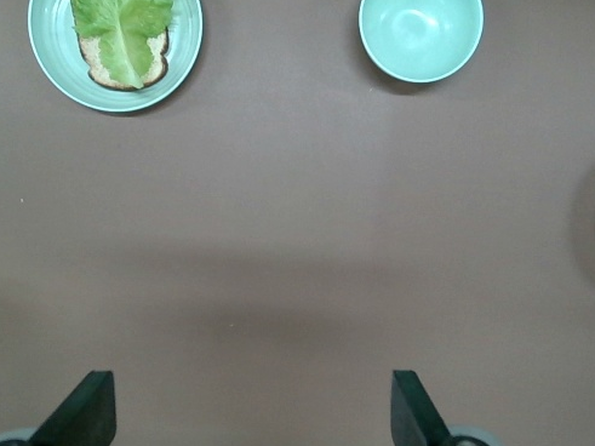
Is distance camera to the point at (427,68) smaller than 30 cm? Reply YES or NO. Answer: NO.
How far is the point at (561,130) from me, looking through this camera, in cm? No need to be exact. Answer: 57
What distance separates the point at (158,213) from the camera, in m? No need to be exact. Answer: 0.57
